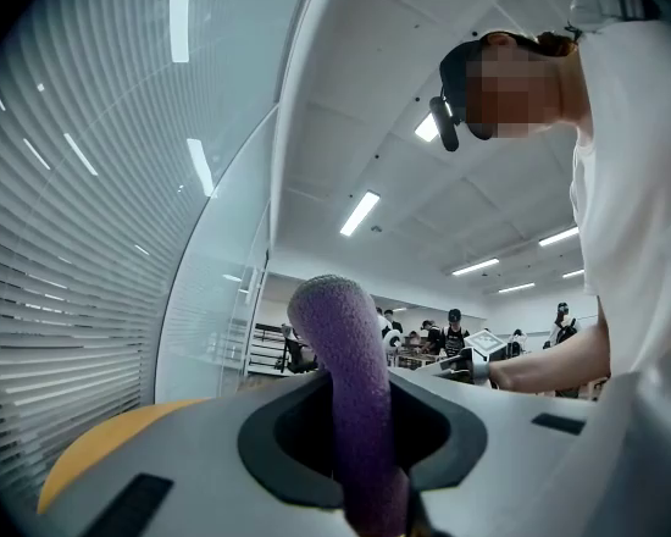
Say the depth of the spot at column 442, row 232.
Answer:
~4.11 m.
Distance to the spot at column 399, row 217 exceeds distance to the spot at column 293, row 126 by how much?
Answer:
~2.18 m.
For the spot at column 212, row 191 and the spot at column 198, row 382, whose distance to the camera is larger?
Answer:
The spot at column 198, row 382.
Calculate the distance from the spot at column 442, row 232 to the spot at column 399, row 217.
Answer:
~1.22 m.
